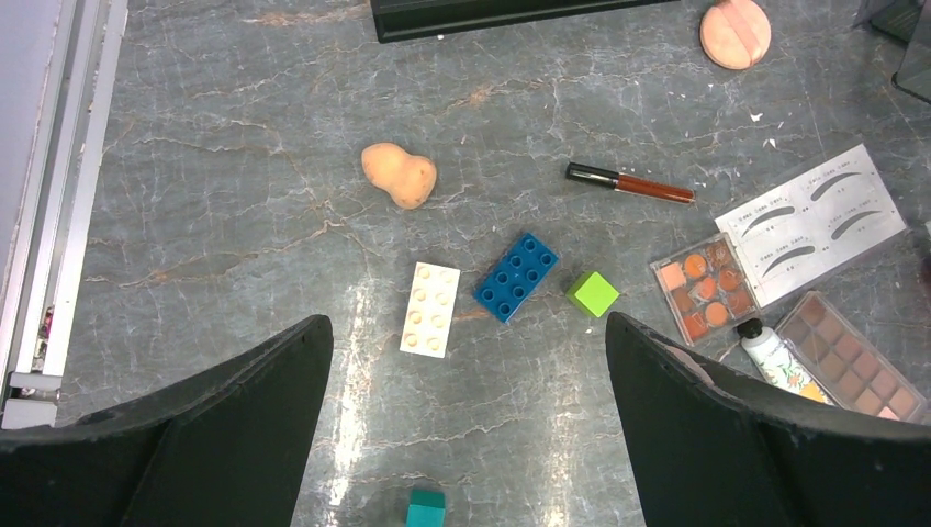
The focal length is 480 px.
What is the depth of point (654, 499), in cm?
11.0
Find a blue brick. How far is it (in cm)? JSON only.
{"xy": [518, 273], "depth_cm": 35.2}
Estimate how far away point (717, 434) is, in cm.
8.2
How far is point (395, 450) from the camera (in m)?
0.343
